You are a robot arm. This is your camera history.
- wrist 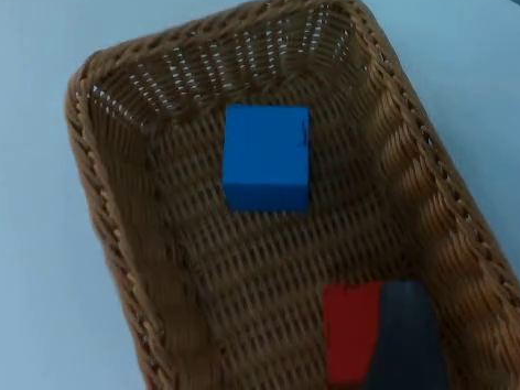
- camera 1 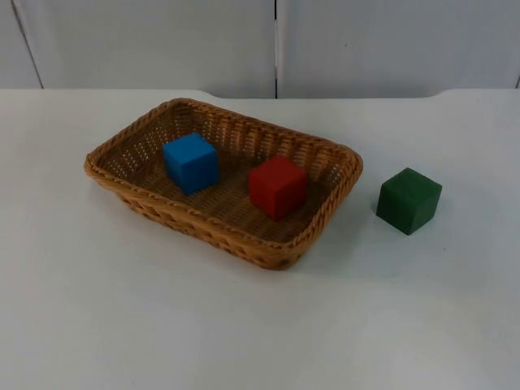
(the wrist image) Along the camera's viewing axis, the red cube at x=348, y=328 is 34.9 centimeters out.
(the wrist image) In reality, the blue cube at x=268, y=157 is 5.0 centimeters wide.
